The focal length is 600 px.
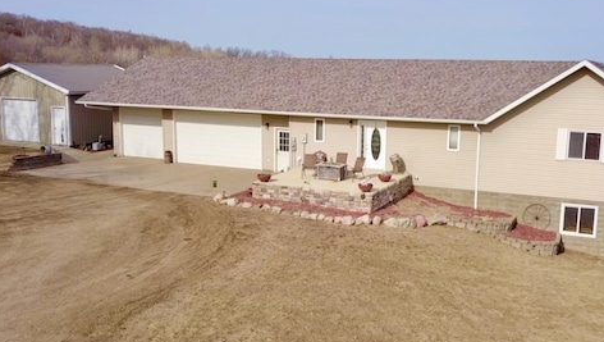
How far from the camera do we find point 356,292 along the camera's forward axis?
13533 millimetres

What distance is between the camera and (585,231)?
2036 centimetres

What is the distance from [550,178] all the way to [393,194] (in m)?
5.48

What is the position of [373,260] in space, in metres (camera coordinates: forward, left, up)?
(15.81, -1.89, -2.37)

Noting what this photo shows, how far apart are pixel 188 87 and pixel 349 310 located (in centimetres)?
1882

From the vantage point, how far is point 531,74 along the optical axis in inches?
955

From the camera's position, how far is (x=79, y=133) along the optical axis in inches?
1285

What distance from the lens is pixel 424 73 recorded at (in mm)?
26039

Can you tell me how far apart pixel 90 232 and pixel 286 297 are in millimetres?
7230

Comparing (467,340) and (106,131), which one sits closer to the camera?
(467,340)

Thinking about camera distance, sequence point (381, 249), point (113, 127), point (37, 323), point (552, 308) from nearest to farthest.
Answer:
point (37, 323) → point (552, 308) → point (381, 249) → point (113, 127)

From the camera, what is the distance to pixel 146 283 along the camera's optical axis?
44.6 feet

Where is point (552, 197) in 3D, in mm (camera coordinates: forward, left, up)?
(20632, -8746, -938)

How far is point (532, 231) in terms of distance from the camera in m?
20.5

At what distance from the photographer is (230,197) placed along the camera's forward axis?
21427 mm

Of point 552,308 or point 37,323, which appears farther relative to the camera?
point 552,308

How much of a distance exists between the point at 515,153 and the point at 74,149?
22546 mm

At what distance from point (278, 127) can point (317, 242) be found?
1020cm

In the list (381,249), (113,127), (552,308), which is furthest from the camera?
(113,127)

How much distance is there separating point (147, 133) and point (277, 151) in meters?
7.15

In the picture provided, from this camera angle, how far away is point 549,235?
66.1 feet

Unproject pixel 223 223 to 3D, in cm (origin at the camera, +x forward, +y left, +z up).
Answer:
(1864, 243, -163)

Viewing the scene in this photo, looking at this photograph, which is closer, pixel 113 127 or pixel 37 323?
pixel 37 323
